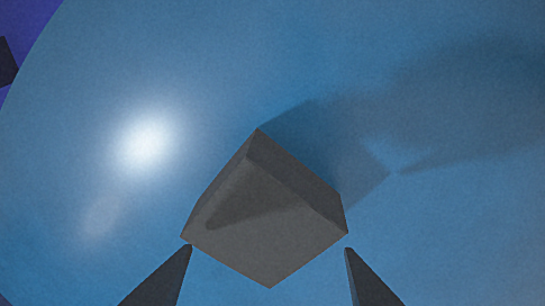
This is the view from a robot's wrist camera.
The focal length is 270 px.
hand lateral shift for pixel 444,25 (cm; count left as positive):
-9.1
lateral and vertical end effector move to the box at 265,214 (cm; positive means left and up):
[+0.0, +1.4]
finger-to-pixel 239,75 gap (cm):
8.5
